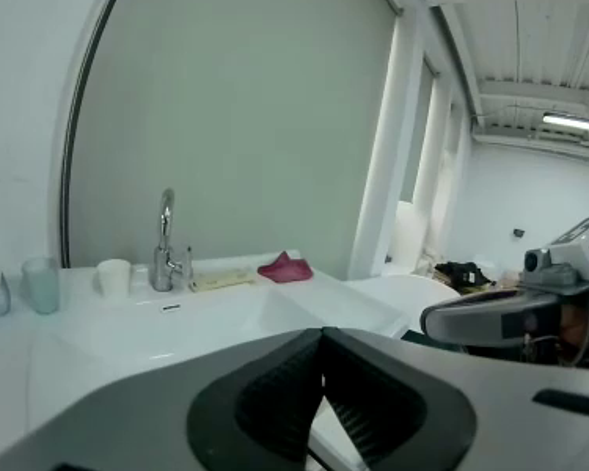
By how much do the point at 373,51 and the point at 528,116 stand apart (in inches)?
138.65

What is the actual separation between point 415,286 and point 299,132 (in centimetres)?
128.3

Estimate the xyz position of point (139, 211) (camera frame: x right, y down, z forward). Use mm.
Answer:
(-481, -65, 669)

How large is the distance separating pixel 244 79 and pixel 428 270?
2826 mm

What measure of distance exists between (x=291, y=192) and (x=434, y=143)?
1929 mm

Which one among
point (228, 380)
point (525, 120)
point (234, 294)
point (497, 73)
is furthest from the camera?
point (525, 120)

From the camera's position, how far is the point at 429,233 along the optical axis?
9.474 ft

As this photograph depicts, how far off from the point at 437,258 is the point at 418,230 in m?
1.029

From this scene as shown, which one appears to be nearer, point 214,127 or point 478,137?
point 214,127

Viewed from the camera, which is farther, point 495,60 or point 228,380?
point 495,60

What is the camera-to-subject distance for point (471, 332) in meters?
0.141

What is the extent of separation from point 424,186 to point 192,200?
225.7 cm

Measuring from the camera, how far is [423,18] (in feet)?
4.002

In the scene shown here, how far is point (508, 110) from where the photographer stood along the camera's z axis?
8.466ft

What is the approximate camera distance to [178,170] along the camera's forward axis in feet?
2.358

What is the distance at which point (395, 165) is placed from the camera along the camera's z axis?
144.9 cm

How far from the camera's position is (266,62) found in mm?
791

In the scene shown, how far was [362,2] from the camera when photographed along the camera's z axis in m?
1.010

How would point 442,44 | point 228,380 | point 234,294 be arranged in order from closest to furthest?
1. point 228,380
2. point 234,294
3. point 442,44

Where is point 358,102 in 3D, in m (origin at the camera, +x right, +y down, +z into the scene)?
(0.385, -0.804, 1.267)

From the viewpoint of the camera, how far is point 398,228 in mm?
2417

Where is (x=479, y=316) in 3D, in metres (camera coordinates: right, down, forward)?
(0.130, 0.061, 0.139)

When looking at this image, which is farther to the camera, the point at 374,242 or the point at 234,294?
the point at 374,242
